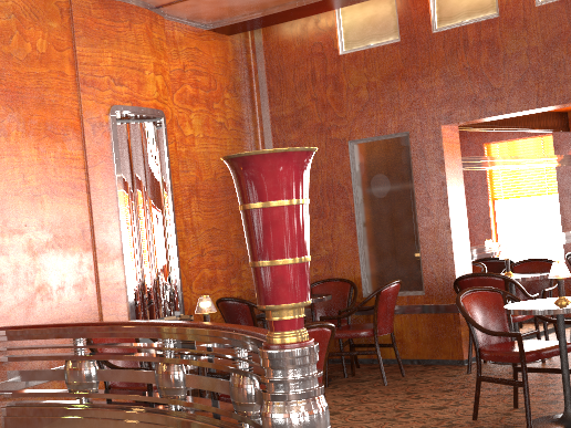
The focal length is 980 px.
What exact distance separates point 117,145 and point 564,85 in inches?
135

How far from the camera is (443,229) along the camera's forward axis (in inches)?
331

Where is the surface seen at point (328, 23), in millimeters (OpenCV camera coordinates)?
(392, -1749, 9051)

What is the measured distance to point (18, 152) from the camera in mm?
6486

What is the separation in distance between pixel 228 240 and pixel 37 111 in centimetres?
263

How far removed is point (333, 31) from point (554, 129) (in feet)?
9.07

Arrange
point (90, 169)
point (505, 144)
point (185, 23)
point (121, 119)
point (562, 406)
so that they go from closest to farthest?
point (562, 406) → point (90, 169) → point (121, 119) → point (185, 23) → point (505, 144)

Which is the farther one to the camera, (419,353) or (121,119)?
(419,353)

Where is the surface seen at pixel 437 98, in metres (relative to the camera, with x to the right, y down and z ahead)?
(1.29, -0.98, 8.36)

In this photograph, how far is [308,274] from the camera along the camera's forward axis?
3.87 m

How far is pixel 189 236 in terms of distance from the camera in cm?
827

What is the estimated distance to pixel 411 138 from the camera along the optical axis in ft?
28.1

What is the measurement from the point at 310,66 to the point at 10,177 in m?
3.63

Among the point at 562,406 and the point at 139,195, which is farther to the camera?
the point at 139,195

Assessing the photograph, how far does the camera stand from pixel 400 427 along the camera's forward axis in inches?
242

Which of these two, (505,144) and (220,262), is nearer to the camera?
(220,262)

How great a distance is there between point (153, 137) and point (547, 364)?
145 inches

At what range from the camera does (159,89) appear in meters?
7.92

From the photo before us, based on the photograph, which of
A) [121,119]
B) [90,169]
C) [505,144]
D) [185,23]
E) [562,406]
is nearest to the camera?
[562,406]

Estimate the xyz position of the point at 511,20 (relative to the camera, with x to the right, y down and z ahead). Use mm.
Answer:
(1799, -1539, 7821)

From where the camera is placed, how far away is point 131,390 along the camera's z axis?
5732mm

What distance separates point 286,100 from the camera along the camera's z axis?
936cm

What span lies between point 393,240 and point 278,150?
5.16 metres
